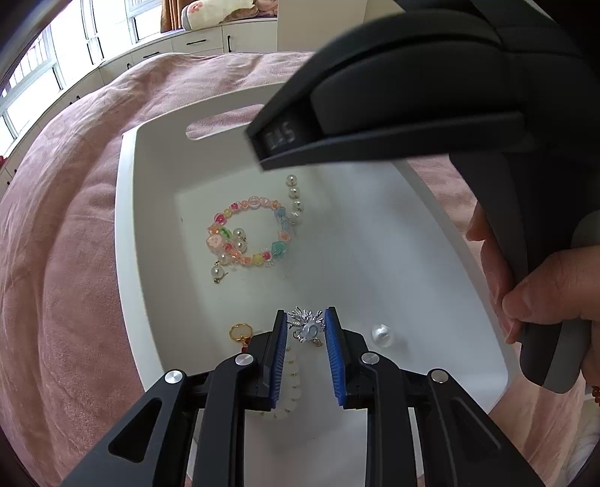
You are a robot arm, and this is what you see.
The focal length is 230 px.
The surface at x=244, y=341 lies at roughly 17.0 cm from the camera.
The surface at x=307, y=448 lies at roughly 14.1 cm from the camera.
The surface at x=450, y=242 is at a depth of 11.1 cm.
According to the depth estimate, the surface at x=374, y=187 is 15.8 cm from the camera.
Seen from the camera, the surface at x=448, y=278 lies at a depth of 12.1 cm.
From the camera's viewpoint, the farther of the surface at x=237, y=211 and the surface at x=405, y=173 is the surface at x=237, y=211.
